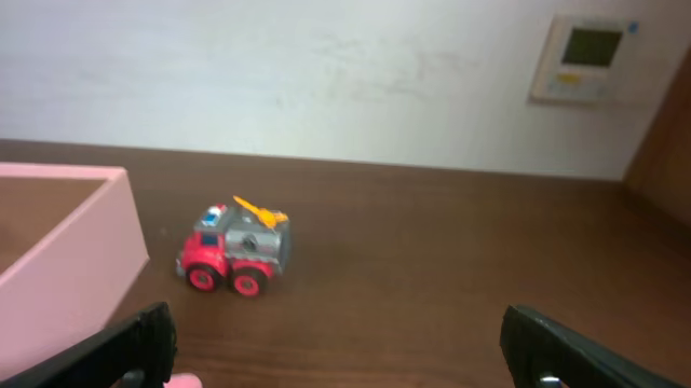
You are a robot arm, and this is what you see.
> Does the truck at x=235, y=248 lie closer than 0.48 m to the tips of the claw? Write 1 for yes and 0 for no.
1
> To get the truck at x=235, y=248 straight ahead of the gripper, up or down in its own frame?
down
